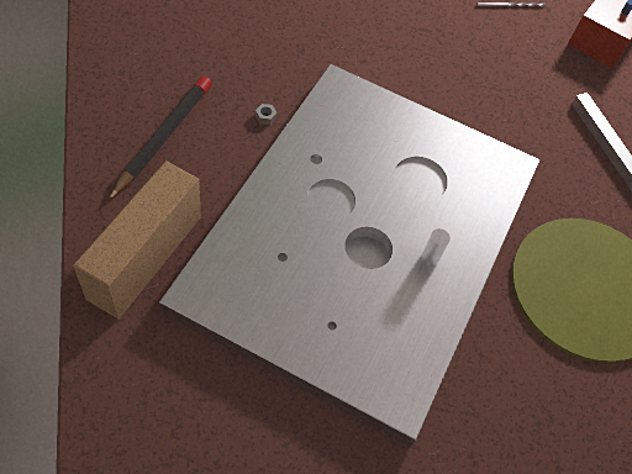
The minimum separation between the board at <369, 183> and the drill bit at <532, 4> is 135 mm.
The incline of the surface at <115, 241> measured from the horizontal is 0 deg.
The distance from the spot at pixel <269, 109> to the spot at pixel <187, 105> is 57 mm.
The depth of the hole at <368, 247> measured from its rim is 13 mm.
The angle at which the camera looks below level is 59 deg.
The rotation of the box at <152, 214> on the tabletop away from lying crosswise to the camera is 60 deg.
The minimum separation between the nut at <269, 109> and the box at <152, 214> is 86 mm.
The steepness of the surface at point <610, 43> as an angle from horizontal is 90 deg.
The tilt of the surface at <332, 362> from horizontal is 0 deg.
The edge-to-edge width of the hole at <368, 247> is 30 mm.
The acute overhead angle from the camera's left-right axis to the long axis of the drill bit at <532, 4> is 6 deg.
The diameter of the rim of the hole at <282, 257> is 6 mm.
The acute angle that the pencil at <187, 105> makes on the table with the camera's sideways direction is 63 deg.
